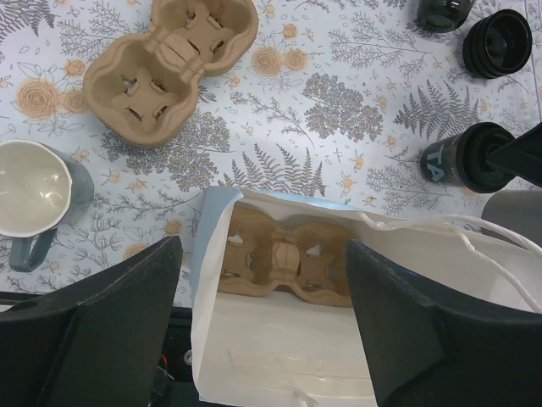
From the camera's view, if the gripper moved a little rightward, would the space between it and the grey mug at <46, 186> get smaller or larger?
[A] larger
[B] smaller
[A]
From the camera's view, to sweep the grey mug at <46, 186> away from the gripper, do you sweep to the right?
[A] no
[B] yes
[A]
